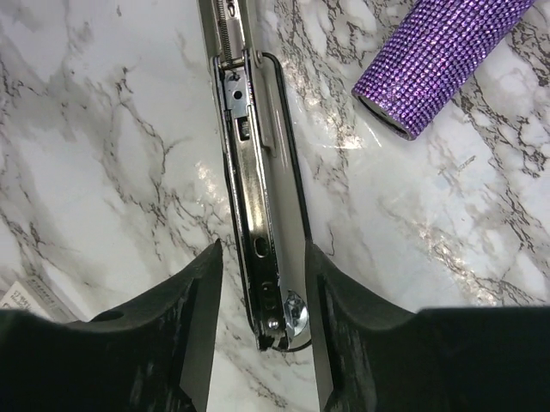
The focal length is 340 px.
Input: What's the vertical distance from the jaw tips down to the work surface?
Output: 3.8 cm.
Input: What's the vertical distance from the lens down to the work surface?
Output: 18.0 cm.
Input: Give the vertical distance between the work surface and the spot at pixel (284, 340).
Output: 3.4 cm.
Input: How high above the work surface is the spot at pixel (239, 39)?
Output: 2.4 cm.
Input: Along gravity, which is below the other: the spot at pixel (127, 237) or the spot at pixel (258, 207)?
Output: The spot at pixel (127, 237).
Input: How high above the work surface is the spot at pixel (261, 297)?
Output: 3.1 cm.
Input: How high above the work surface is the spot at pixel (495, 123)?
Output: 0.0 cm.
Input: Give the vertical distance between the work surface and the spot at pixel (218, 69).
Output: 2.7 cm.
